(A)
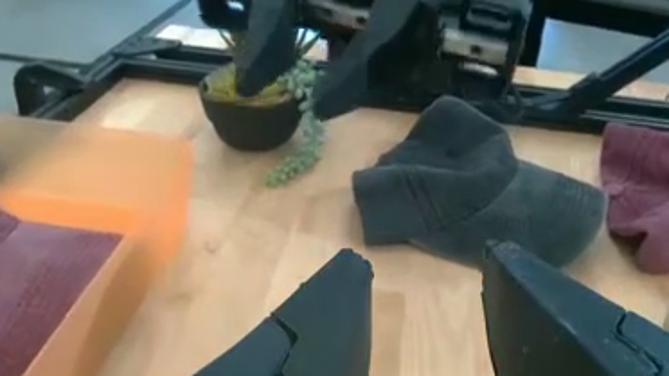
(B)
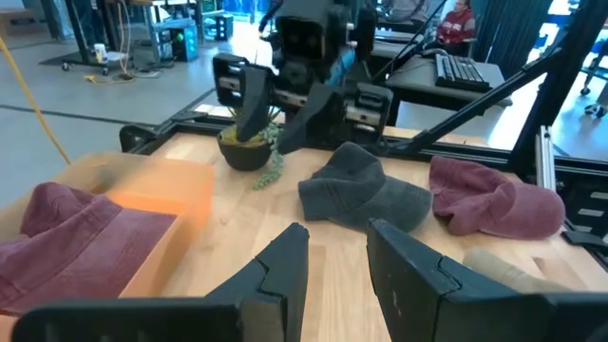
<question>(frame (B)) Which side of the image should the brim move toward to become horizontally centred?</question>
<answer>left</answer>
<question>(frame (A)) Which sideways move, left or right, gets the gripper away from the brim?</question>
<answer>left</answer>
